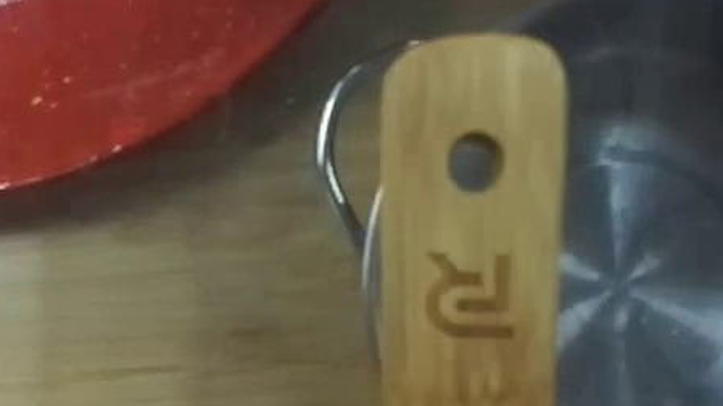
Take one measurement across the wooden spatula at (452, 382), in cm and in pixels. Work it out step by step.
True span ≈ 2.4 cm
Edge pixels: (380, 382), (554, 383)
Span in pixels = √((554 - 380)² + (383 - 382)²) = 174 px
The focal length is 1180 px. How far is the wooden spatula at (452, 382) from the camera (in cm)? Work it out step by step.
Depth = focal length · true span / span in pixels = 1180 · 2.4 / 174 = 16.3 cm
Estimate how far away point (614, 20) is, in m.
0.23
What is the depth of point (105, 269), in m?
0.29
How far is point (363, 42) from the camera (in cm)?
28.2
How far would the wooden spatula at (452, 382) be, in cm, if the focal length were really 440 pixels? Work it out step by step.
Depth = focal length · true span / span in pixels = 440 · 2.4 / 174 = 6.1 cm
